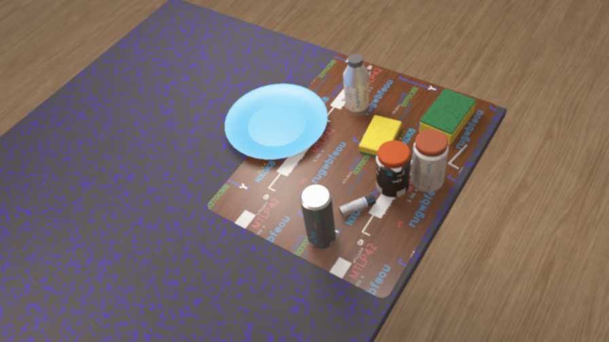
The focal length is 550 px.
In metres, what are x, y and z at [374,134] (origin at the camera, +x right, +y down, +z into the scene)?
(0.144, -0.077, 1.142)

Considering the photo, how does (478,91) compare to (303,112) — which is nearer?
(303,112)

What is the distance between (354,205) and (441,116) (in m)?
0.276

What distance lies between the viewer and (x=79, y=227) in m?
1.102

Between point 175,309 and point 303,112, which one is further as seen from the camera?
point 303,112

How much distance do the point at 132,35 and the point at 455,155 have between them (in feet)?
3.020

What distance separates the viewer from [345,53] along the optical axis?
9.031ft

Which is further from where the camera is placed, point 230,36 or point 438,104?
point 230,36

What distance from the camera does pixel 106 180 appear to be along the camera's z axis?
1.172 m

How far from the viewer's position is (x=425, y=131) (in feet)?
3.295

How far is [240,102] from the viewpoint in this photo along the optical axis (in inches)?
49.28

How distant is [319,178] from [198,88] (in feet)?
1.355

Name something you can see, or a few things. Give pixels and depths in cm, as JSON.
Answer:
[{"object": "jar", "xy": [393, 168], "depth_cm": 99.8}, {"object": "plate", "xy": [276, 121], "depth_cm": 122.2}, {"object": "can", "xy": [318, 216], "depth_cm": 92.4}, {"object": "sponge", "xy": [379, 134], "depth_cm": 113.9}]

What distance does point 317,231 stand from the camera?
0.960 meters

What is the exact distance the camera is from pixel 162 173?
116.9 centimetres

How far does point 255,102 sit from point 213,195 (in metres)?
0.261

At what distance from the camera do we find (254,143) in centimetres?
118.4

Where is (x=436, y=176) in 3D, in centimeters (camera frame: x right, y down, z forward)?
(24.4, 0.9, 102.2)
